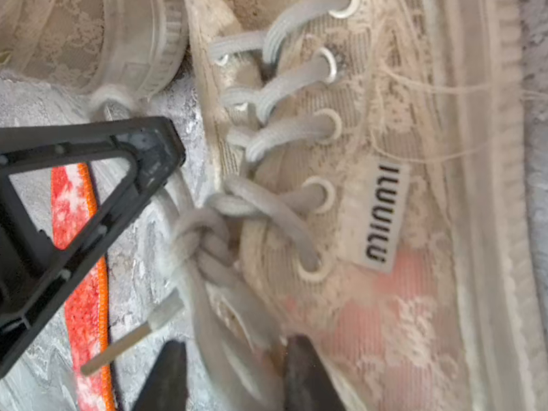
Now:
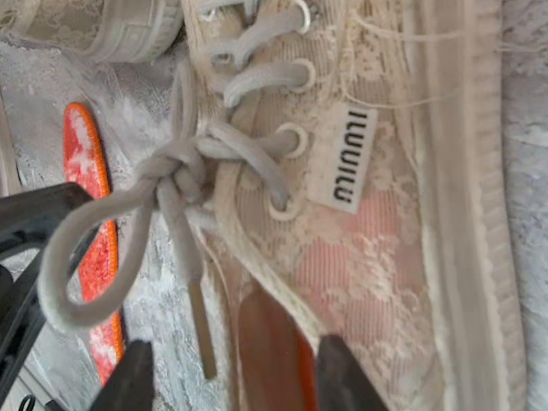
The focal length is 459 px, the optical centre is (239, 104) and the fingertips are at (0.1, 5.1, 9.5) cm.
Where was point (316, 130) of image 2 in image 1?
[344, 184]
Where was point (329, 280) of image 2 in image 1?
[364, 346]
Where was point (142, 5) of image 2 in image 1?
[142, 42]
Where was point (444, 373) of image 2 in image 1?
out of view
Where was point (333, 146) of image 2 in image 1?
[364, 201]
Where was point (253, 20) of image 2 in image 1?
[274, 68]
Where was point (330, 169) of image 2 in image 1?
[361, 226]
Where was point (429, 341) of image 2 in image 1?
[468, 410]
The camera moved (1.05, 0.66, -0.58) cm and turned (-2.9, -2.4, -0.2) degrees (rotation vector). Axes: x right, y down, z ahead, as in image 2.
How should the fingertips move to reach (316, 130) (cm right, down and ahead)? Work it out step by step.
Same point in image 1: (344, 184)
Lens distortion: small
Without the rotation = (344, 184) rotated by (2.9, 2.4, 0.2) degrees = (363, 161)
Parallax in x = 363 − 316 = 47 px
Pixels from centre = 363 − 239 = 124 px
Depth = (focal length × move right − pixels from centre × move ahead) / parallax = (459 × 1.05 − 124 × (-0.58)) / 47 = (481.95 − (-71.92)) / 47 = 553.87 / 47 = 11.8 cm
Right of the camera = (x − centre x) × depth / focal length = (316 − 239) × 11.8 / 459 = 2.0 cm
Down from the camera = (y − centre y) × depth / focal length = (130 − 104) × 11.8 / 459 = 0.7 cm
From the fingertips = (right, down, depth) − fingertips = (2.0, 0.7, 11.8) − (0.1, 5.1, 9.5) = (1.9, -4.4, 2.3) cm
Between the fingers? no
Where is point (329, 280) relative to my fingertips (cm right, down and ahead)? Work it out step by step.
Same point in image 1: (364, 346)
Lens distortion: small
Without the rotation = (364, 346) rotated by (2.9, 2.4, 0.2) degrees = (381, 320)
Parallax in x = 381 − 329 = 52 px
Pixels from centre = 381 − 239 = 142 px
Depth = (focal length × move right − pixels from centre × move ahead) / parallax = (459 × 1.05 − 142 × (-0.58)) / 52 = (481.95 − (-82.36)) / 52 = 564.31 / 52 = 10.9 cm
Right of the camera ≈ 2.1 cm
Down from the camera ≈ 3.9 cm
From the fingertips = (right, down, depth) − fingertips = (2.1, 3.9, 10.9) − (0.1, 5.1, 9.5) = (2.0, -1.2, 1.4) cm
Between the fingers? no
